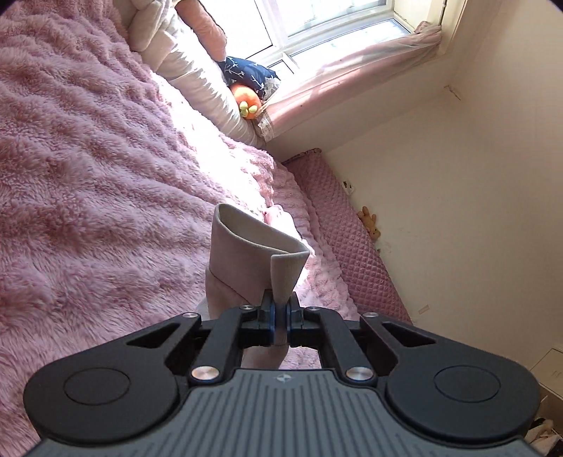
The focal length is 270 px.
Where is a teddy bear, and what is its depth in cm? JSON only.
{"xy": [368, 221], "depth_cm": 223.5}
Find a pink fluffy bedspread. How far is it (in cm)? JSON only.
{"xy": [114, 176], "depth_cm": 30.8}
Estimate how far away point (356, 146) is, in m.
2.377
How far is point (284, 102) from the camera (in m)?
1.398
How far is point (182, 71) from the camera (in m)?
0.784
